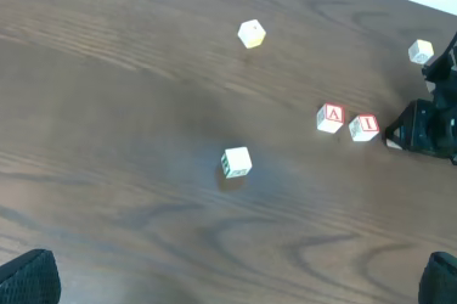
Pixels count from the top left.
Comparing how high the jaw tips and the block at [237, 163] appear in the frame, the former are lower.
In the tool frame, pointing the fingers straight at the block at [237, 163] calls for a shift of 0.1 centimetres to the right and 19.0 centimetres down.
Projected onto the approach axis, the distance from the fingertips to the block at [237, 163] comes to 37.0 centimetres.
